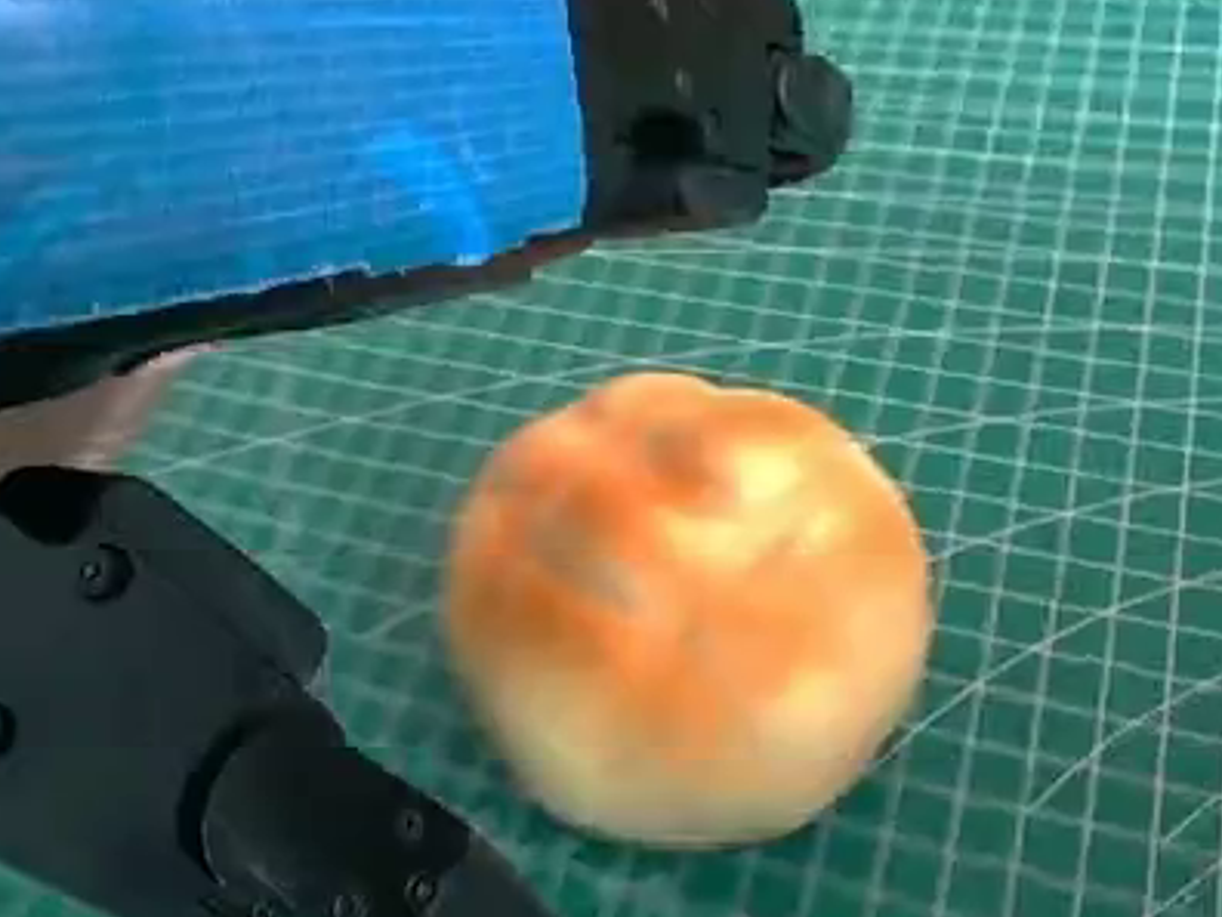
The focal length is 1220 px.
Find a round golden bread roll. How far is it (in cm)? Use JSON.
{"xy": [686, 606], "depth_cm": 16.5}
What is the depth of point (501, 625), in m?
0.175
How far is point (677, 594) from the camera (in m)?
0.166
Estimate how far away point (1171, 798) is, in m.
0.186
